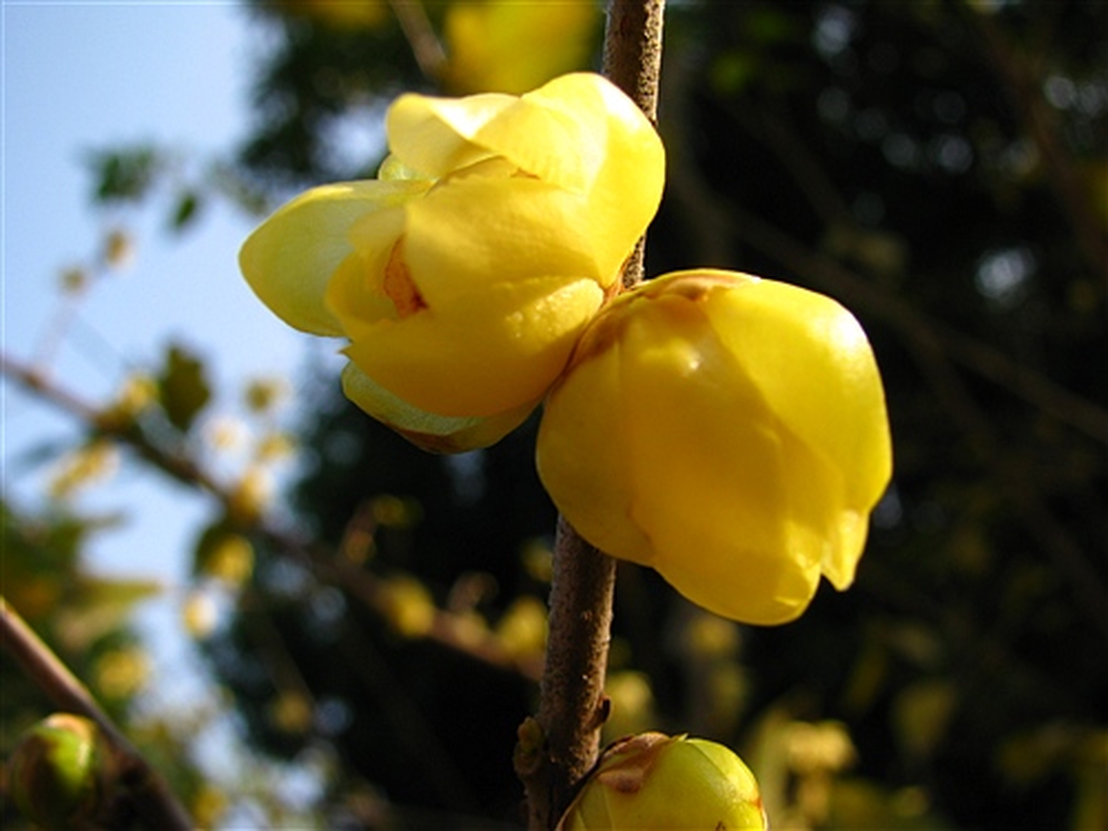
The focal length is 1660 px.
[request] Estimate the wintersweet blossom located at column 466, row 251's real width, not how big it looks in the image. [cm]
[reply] That'd be about 1.8 cm.
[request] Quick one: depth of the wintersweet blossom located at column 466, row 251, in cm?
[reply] It's 7.8 cm away.
